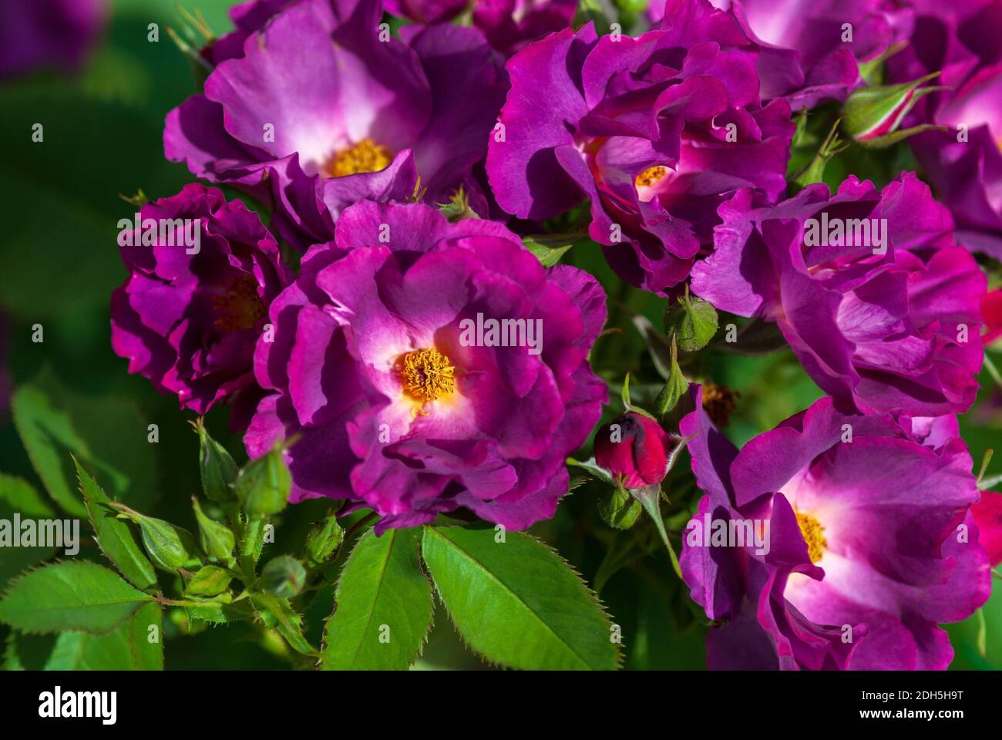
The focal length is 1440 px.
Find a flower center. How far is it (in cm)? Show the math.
Pixel: (359, 159)
Edge pixels: (324, 167), (391, 152)
Span in pixels = √((391 - 324)² + (167 - 152)²) = 69 px
Physical span ≈ 1.4 cm
Distance from the camera = focal length × physical span / span in pixels = 1440 × 1.4 / 69 = 29.2 cm
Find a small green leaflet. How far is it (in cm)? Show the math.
Pixel: (518, 600)
Edge pixels: (421, 540), (618, 665)
Span in pixels = √((618 - 421)² + (665 - 540)²) = 233 px
Physical span ≈ 4.3 cm
Distance from the camera = focal length × physical span / span in pixels = 1440 × 4.3 / 233 = 26.6 cm
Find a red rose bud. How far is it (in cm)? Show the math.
Pixel: (633, 450)
Edge pixels: (602, 426), (664, 474)
Span in pixels = √((664 - 602)² + (474 - 426)²) = 78 px
Physical span ≈ 1.4 cm
Distance from the camera = focal length × physical span / span in pixels = 1440 × 1.4 / 78 = 25.8 cm
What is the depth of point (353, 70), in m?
0.292
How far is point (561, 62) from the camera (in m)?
0.261
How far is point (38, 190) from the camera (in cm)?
32.3
